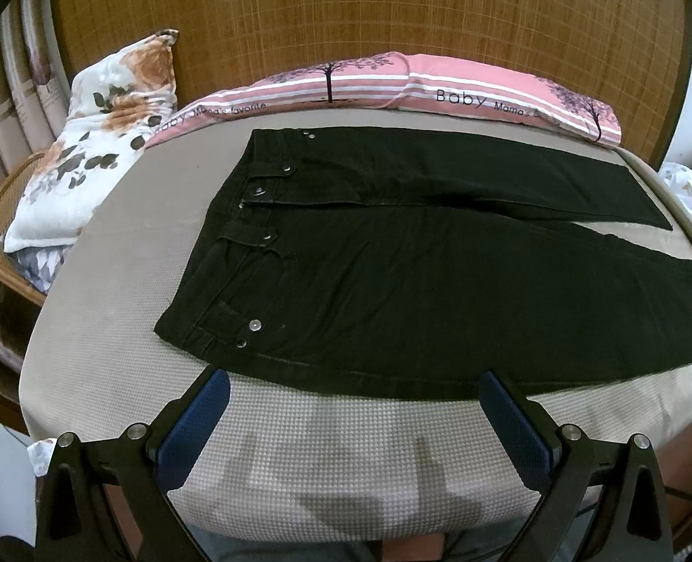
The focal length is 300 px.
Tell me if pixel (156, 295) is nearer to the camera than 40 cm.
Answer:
yes
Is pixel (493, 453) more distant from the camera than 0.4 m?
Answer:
no
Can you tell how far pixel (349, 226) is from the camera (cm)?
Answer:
roughly 29.0 cm
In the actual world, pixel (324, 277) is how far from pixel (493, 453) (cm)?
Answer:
roughly 19.8 cm
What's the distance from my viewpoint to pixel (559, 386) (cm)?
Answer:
roughly 18.6 cm
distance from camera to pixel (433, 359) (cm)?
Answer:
roughly 21.0 cm
